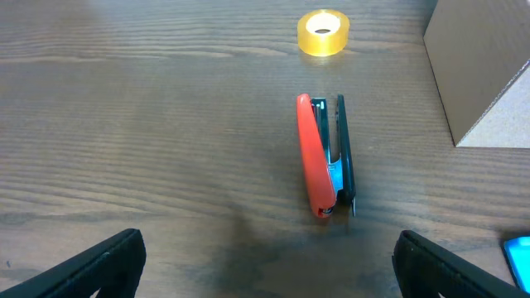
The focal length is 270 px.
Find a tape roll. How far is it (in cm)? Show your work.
Position in the image: (325, 24)
Edges: (297, 32), (348, 32)
Size in the image = 348 - 297 = 51 px
True size: about 5.0 cm
Distance = focal length * true size / size in the image = 270 * 5.0 / 51 = 26.5 cm
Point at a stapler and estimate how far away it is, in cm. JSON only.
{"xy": [330, 183], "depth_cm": 17.7}
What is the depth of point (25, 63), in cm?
34.2
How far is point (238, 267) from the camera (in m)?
0.179
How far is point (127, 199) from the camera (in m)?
0.218
